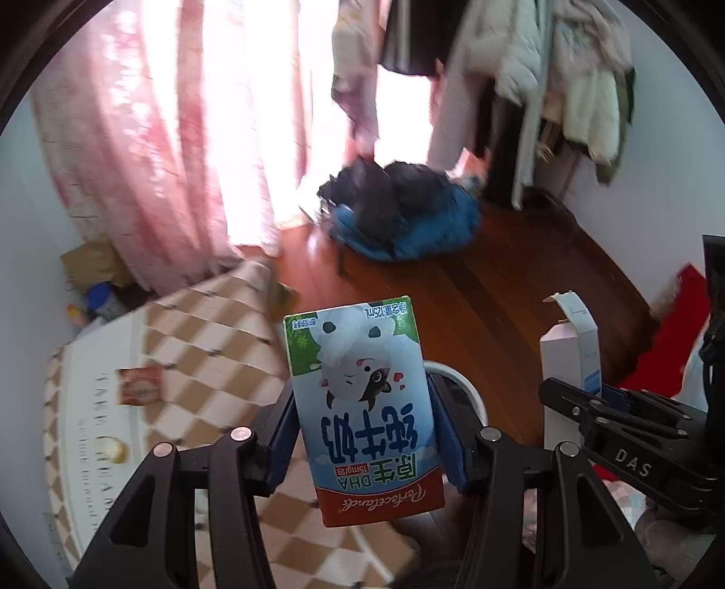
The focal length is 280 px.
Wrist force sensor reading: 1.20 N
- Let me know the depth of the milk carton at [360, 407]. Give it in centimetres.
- 9.4 cm.
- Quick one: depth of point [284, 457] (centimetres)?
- 8.1 cm.
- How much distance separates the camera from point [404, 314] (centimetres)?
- 10.2 cm.
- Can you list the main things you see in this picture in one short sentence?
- I can see a milk carton, black gripper jaws, a checkered tablecloth, a pink and white curtain, hanging clothes, a blue and black pile of fabric, a wooden floor, a white box and another black device marked DAS.
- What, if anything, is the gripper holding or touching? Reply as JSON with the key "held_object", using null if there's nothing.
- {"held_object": "milk carton"}
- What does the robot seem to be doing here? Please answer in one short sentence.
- It seems to be picking up or moving a small drink carton above a table with a checkered cloth.
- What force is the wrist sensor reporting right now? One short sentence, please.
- The wrist force sensor is reporting 1.20 N.
